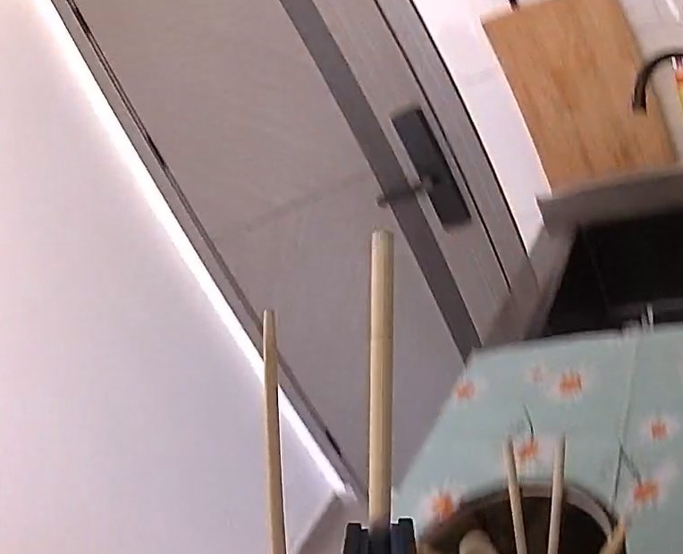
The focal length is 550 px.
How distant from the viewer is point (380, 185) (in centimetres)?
126.9

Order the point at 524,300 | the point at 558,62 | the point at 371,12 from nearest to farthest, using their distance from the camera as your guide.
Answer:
the point at 524,300 → the point at 558,62 → the point at 371,12

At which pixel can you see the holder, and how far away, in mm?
(604, 518), 200 mm

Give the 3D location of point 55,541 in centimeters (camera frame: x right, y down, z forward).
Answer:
(-75.1, 62.9, 114.8)

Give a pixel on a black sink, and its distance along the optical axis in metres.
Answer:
(649, 268), 0.910 metres

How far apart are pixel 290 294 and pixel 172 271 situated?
380mm

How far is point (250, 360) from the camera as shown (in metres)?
1.778

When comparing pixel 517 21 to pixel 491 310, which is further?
pixel 491 310

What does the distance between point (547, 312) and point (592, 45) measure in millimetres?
515

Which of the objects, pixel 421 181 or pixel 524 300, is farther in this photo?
pixel 421 181

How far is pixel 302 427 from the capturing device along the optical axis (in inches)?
73.07

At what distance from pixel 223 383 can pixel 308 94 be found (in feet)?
3.038

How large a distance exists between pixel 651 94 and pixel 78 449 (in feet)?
4.993

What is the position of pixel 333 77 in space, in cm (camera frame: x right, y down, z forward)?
(-2.3, -45.5, 118.6)

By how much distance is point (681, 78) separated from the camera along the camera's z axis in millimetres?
778

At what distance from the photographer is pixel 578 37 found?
85.5 cm

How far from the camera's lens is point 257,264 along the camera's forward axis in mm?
1578

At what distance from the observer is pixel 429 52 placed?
104.5 centimetres

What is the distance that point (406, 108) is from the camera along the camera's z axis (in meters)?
1.137
